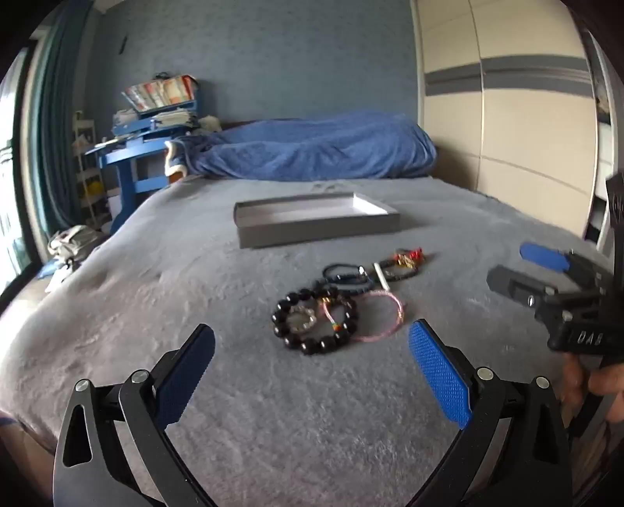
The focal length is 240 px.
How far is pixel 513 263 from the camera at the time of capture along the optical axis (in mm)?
319

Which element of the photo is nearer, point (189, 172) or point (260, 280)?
point (260, 280)

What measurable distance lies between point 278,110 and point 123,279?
178.1 cm

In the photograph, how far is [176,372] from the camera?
0.226 feet

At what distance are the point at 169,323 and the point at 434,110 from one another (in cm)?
231.9

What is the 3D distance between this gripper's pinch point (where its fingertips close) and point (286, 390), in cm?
6.2

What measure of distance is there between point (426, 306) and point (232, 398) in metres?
0.202

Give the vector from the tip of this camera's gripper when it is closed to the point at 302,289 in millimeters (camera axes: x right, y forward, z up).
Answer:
(-9, 107, 3)

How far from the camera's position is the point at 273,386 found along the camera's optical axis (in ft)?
0.493

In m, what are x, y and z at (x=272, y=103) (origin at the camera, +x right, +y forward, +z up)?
(-0.304, 1.552, 1.182)

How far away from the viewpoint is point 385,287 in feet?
0.830

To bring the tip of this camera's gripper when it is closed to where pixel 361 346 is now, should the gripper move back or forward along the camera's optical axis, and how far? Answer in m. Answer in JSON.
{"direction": "forward", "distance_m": 0.056}

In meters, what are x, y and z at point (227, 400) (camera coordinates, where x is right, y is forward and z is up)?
(-0.057, 0.135, -0.097)

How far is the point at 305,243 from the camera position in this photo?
0.352 meters

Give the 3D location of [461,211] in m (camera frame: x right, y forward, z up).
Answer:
(0.400, 0.544, 0.124)

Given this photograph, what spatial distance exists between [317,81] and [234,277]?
1.883 m

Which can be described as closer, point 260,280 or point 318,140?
point 260,280

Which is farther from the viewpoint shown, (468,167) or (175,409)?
(468,167)

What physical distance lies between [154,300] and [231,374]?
0.137 metres

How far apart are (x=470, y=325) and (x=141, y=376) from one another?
261 mm

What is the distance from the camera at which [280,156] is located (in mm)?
1011

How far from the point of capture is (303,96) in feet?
5.130

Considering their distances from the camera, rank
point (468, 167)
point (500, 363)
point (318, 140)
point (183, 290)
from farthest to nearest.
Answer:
point (468, 167) → point (318, 140) → point (183, 290) → point (500, 363)

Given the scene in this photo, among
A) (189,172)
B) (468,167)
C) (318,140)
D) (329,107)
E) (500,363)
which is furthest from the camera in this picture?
(329,107)

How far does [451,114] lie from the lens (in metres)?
1.424

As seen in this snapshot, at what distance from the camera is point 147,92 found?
3.647 ft

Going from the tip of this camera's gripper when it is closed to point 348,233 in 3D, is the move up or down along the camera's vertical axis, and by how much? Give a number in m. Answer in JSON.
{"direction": "up", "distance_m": 0.074}
